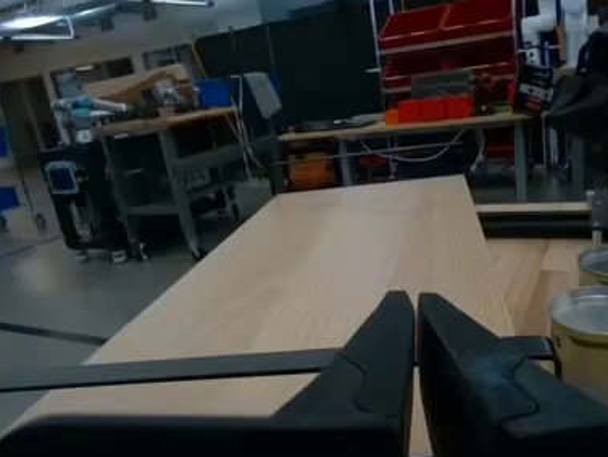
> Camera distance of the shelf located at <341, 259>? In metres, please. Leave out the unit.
0.33
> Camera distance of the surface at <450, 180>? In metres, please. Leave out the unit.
0.49
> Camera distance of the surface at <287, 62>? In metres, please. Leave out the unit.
3.91
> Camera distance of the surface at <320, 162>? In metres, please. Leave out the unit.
3.63
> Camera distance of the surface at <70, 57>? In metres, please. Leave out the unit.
5.28
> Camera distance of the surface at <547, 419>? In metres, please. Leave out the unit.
0.06
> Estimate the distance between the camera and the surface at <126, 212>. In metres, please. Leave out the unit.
3.71
